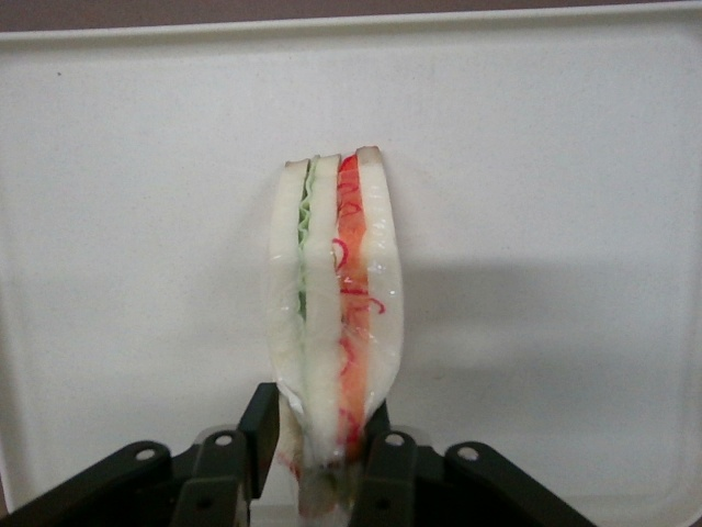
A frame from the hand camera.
> depth from camera for the point at (191, 349)
22.3 centimetres
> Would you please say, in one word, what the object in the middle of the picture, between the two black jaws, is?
Sandwich
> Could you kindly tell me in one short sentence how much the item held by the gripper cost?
I'm sorry, but I can't tell its price from the photo.
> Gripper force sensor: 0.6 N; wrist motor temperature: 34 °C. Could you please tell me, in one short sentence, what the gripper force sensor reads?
The gripper force sensor reads 0.6 N.
> I want to know how far the point at (131, 204) is from the camera.
21.1 centimetres
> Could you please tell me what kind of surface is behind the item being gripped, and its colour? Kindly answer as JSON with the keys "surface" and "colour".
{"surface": "tray", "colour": "white"}
> In terms of distance to the camera, which is greater: the sandwich near (335, 318) or the point at (86, 154)?
the point at (86, 154)
